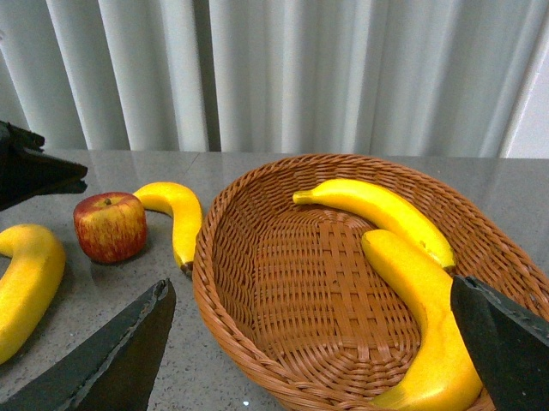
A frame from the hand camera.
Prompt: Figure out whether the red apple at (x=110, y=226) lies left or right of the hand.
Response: left

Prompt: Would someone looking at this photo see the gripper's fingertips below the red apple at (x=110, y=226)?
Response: yes

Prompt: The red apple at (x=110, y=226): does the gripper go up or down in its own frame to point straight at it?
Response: down

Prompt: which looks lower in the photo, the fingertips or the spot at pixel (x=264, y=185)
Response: the fingertips

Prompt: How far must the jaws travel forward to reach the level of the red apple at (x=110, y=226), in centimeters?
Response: about 20.2 cm

